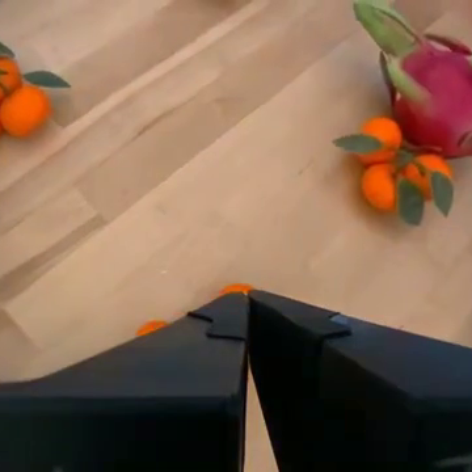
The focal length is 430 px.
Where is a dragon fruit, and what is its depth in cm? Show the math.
Position in the image: (455, 104)
Edges: (401, 127), (451, 39)
Apparent span = √((451 − 401)² + (127 − 39)²) = 101 px
Actual span ≈ 8.6 cm
Distance = focal length × actual span ÷ apparent span = 430 × 8.6 ÷ 101 = 36.6 cm
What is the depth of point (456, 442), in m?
0.042
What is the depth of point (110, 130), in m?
0.363
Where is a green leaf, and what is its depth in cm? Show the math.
Position in the image: (441, 182)
Edges: (441, 173), (441, 213)
Apparent span = 213 − 173 = 40 px
Actual span ≈ 3.4 cm
Distance = focal length × actual span ÷ apparent span = 430 × 3.4 ÷ 40 = 36.5 cm
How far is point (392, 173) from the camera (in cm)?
37.1
